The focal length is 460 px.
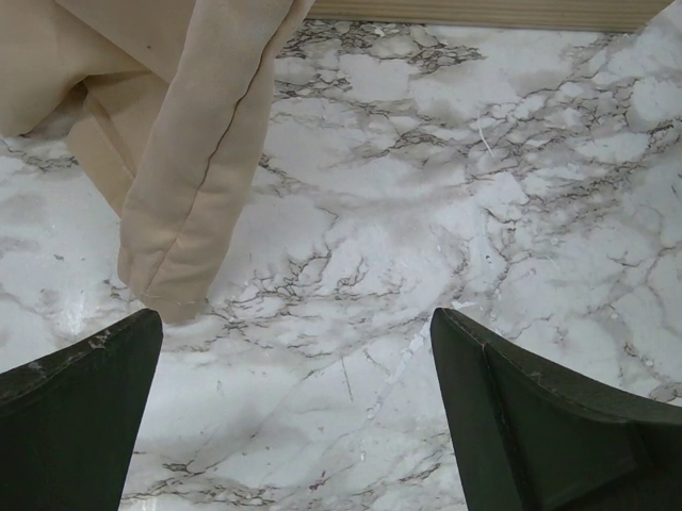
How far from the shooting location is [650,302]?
0.379 m

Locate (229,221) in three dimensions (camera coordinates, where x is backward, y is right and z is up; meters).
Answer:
(-0.217, -0.053, 0.016)

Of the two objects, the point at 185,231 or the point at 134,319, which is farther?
the point at 185,231

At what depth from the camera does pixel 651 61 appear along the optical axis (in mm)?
432

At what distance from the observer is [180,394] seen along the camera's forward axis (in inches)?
11.12

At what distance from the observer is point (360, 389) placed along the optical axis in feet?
1.017

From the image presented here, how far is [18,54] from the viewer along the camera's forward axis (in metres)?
0.241

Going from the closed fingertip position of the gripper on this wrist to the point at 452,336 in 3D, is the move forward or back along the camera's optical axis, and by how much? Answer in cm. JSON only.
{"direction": "back", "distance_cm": 1.9}

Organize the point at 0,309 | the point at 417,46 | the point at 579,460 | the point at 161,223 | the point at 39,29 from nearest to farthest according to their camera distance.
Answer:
the point at 579,460 < the point at 161,223 < the point at 39,29 < the point at 0,309 < the point at 417,46

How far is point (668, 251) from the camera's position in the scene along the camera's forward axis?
394 millimetres

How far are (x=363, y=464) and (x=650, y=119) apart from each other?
1.258ft

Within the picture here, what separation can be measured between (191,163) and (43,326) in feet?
0.571

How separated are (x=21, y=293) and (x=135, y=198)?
0.132 m

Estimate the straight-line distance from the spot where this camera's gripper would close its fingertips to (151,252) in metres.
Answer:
0.120

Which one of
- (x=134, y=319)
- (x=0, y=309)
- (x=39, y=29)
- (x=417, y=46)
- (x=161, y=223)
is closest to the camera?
(x=134, y=319)

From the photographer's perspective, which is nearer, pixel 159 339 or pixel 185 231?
pixel 159 339

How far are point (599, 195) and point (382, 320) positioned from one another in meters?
0.218

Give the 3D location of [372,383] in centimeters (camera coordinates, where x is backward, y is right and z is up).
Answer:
(-31.3, 2.1, -8.7)

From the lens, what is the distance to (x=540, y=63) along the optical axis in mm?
402

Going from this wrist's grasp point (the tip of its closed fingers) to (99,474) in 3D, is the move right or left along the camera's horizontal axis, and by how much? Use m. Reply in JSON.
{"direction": "left", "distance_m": 0.042}

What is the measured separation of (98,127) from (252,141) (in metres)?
0.171

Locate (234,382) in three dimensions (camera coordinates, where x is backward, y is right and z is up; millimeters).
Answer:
(-292, -68, -82)

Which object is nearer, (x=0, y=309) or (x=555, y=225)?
(x=0, y=309)

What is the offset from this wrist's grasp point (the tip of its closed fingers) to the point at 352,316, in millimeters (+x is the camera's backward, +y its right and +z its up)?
(-170, 21, -22)

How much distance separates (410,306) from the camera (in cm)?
33.0

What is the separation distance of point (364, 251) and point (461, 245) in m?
0.076

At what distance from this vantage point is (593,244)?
1.238 ft
